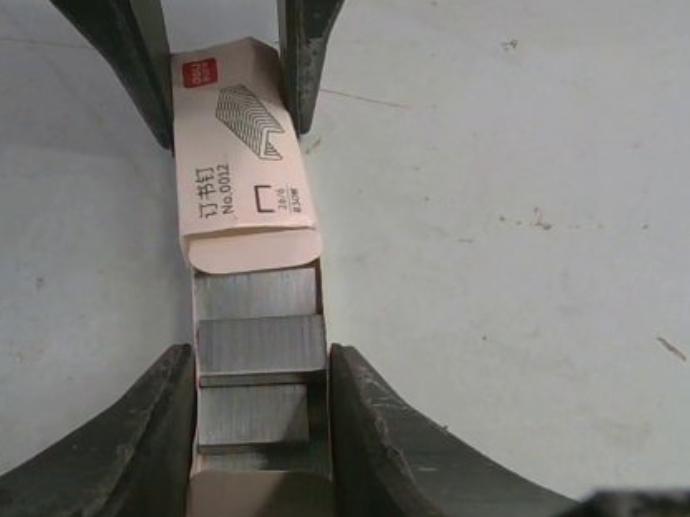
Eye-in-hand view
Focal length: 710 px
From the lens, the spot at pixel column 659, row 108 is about 19.1 centimeters away.
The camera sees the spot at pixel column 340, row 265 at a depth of 16.7 centimeters.
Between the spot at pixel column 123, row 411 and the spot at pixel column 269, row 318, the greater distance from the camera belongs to the spot at pixel column 269, row 318.
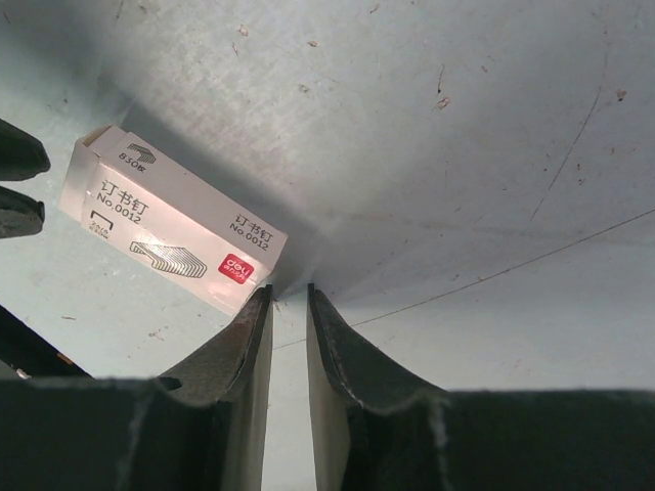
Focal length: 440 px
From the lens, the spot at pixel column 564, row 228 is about 12.2 centimeters away.
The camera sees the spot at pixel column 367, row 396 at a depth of 6.6 centimeters.
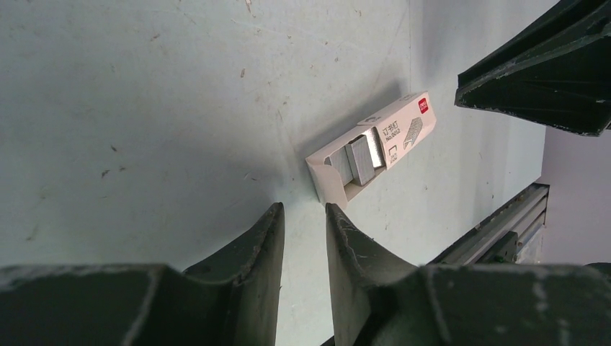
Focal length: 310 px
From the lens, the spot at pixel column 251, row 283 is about 6.4 centimeters away.
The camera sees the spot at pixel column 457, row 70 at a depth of 26.6 centimeters.
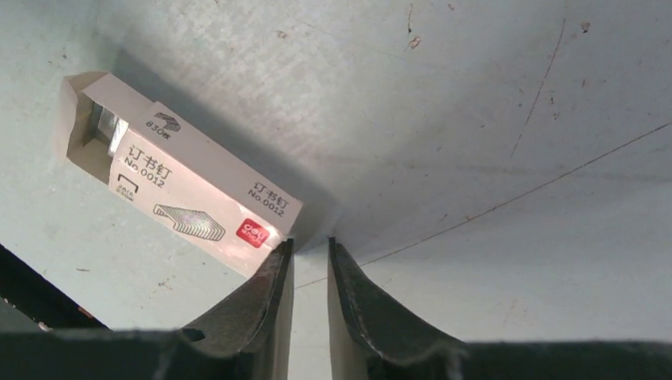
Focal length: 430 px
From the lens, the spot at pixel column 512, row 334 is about 15.7 centimeters away.
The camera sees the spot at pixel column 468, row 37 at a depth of 10.4 centimeters.
